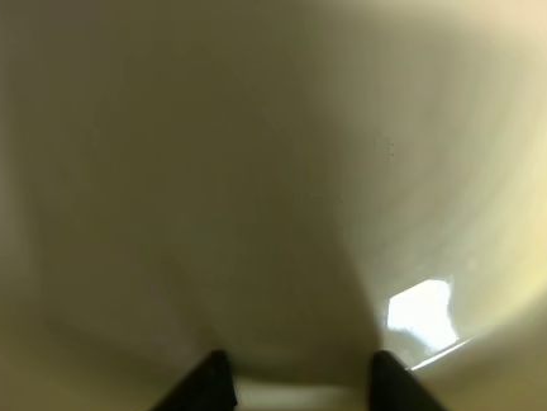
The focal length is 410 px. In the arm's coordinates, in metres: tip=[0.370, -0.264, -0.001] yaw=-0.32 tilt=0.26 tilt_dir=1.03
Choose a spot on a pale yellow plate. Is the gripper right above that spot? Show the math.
Pale yellow plate: at (301, 183)
Spot straight below the gripper: (289, 354)
Offset right in the image ≈ 0.002 m
Offset up in the image ≈ 0.044 m
Image right, in the arm's axes = (cos(yaw), sin(yaw)) = (cos(-0.32), sin(-0.32)) = (0.949, -0.315)
Image up, in the arm's axes = (-sin(yaw), cos(yaw)) = (0.315, 0.949)
Move = offset right × image right + offset up × image up = 0.002 × (0.949, -0.315) + 0.044 × (0.315, 0.949) = (0.016, 0.041) m
Goal = tip + move = (0.370, -0.264) + (0.016, 0.041) = (0.386, -0.223) m
Distance to move = √(0.016² + 0.041²) = 0.044 m
Lined up (within 0.02 m)? 0.044 ≥ 0.02, so no
